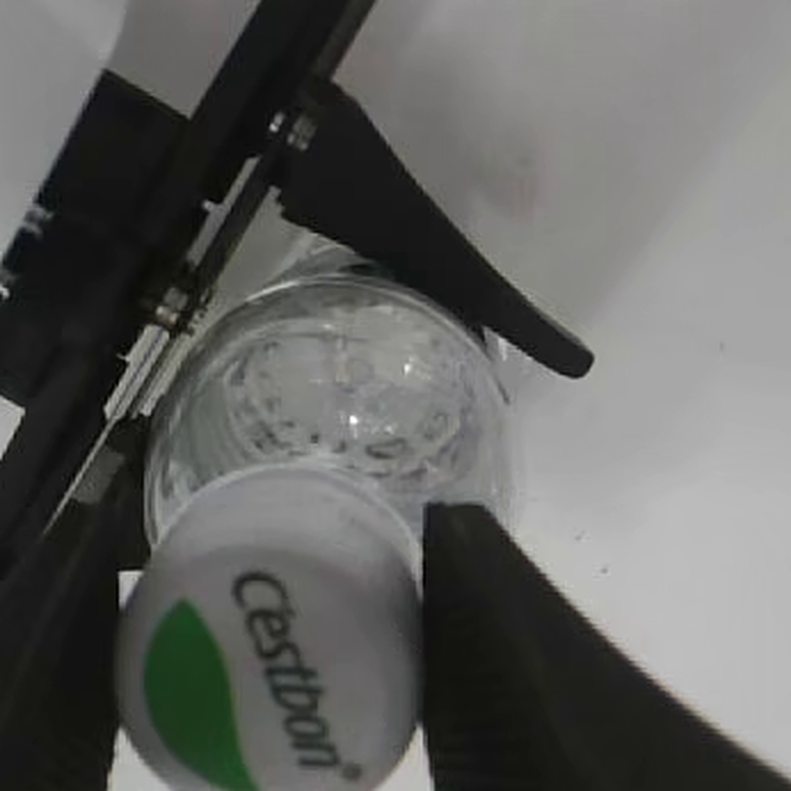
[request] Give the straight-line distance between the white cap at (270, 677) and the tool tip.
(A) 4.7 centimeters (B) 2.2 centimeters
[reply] A
